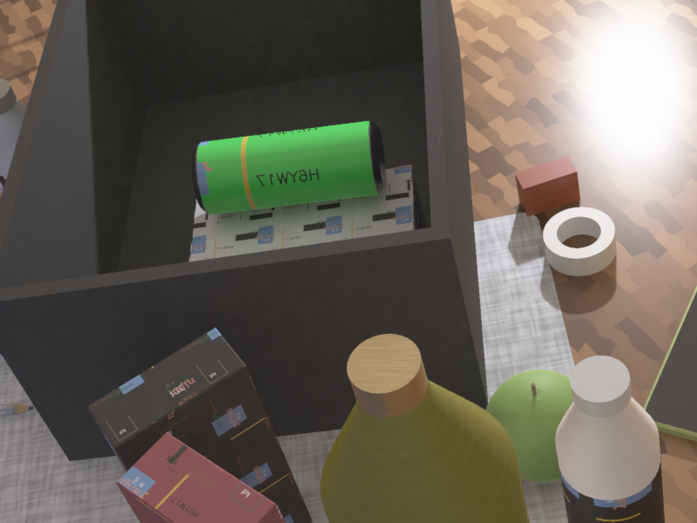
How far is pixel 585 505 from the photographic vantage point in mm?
697

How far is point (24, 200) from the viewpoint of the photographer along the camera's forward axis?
34.39 inches

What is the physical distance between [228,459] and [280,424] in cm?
12.6

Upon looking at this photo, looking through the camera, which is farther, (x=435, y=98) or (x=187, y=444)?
(x=435, y=98)

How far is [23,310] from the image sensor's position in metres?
0.799

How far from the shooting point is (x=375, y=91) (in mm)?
1124

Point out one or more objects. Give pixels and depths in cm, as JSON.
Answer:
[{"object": "can", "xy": [289, 168], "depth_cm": 90.2}]

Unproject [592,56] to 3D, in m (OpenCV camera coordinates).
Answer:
(0.208, -0.176, 1.100)

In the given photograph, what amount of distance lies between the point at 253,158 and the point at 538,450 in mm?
291

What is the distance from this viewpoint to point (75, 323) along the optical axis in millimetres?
807

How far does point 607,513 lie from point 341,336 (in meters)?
0.207

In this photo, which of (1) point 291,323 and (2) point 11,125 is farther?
(2) point 11,125

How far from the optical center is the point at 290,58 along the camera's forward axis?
1.140 m

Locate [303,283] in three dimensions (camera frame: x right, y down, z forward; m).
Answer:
(-0.027, 0.013, 0.778)

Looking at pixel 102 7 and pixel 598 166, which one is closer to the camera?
pixel 598 166

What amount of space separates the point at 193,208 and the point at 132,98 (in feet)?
0.451

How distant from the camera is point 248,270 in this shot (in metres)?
0.770

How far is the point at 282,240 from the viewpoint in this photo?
0.924 m
